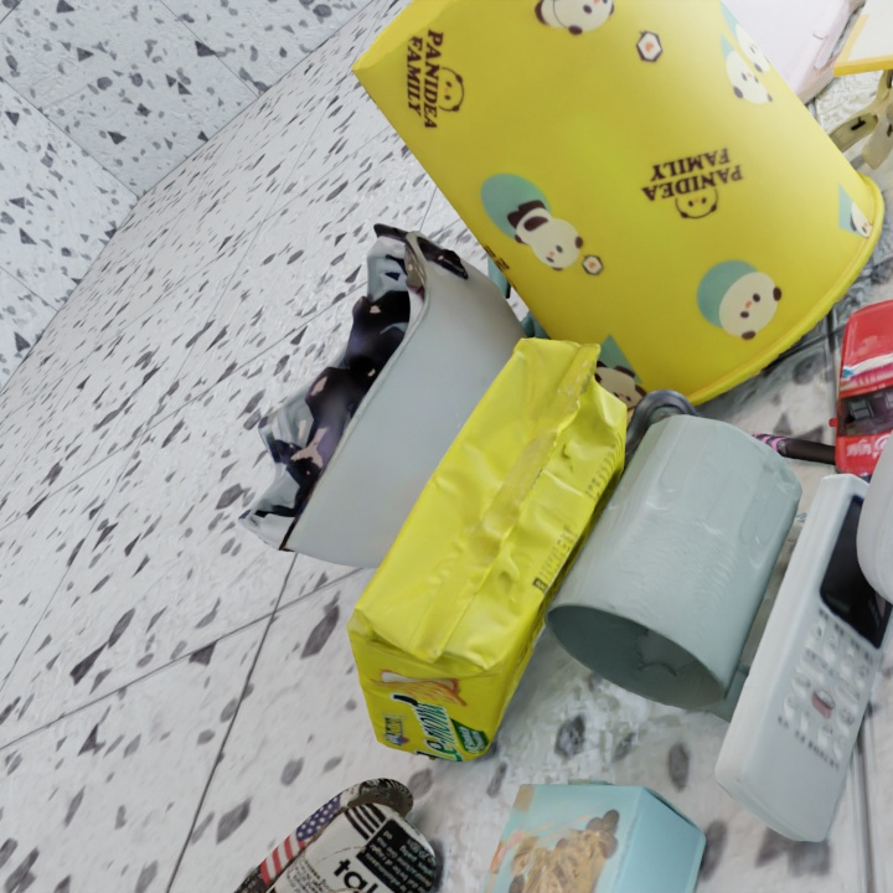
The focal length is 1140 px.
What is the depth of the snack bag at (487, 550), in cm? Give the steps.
Edges: (580, 344), (388, 747)
Actual size ≈ 22.1 cm
Size in the image = √((580 − 388)² + (747 − 344)²) = 446 px
Distance from the camera = focal length × actual size / size in the image = 1140 × 22.1 / 446 = 56.5 cm
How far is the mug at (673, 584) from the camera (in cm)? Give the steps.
Edges: (752, 437), (624, 689)
Actual size ≈ 12.5 cm
Size in the image = √((752 − 624)² + (689 − 437)²) = 283 px
Distance from the camera = focal length × actual size / size in the image = 1140 × 12.5 / 283 = 50.4 cm
